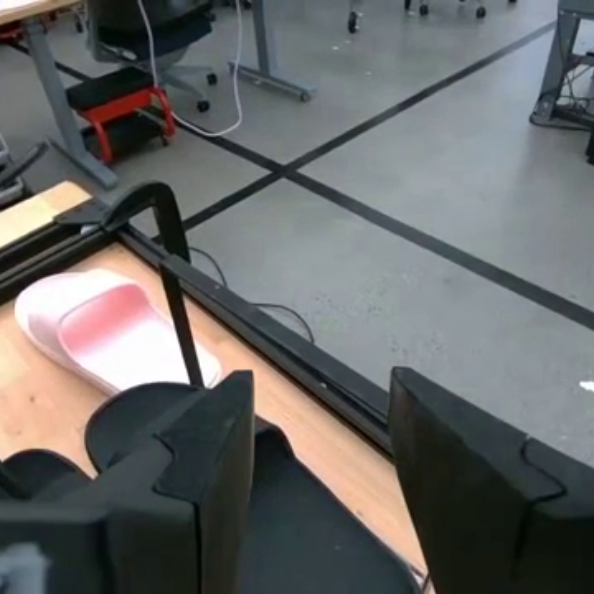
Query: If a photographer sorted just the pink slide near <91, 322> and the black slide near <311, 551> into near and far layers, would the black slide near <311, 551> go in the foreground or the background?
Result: The foreground.
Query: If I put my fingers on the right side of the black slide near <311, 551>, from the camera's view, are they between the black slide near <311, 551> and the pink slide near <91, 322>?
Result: No.
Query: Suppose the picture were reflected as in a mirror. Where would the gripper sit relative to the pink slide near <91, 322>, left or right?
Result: Left.
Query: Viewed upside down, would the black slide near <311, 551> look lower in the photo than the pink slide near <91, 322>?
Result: No.
